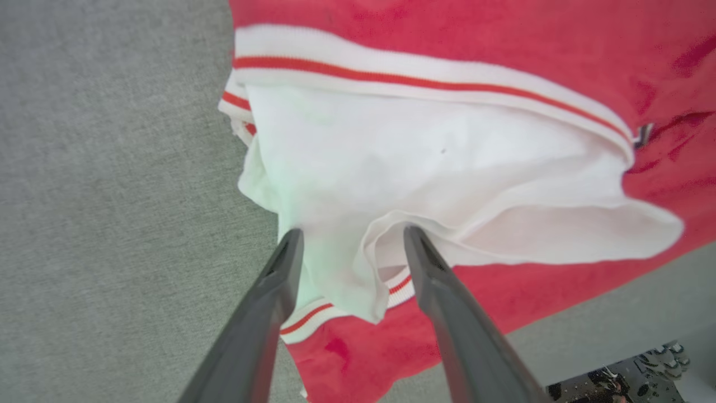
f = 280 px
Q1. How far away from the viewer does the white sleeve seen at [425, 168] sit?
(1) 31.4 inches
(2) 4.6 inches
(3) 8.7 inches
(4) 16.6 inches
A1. (2)

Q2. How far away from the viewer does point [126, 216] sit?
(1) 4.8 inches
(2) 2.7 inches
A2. (1)

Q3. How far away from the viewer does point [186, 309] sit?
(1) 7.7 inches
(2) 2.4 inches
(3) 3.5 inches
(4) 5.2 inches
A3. (4)

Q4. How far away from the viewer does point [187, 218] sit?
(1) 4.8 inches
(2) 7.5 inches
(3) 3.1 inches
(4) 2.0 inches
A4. (1)

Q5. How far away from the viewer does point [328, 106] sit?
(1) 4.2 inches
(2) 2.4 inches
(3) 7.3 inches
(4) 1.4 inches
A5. (1)

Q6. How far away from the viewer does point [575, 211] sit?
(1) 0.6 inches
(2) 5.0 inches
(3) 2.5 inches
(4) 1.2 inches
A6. (2)

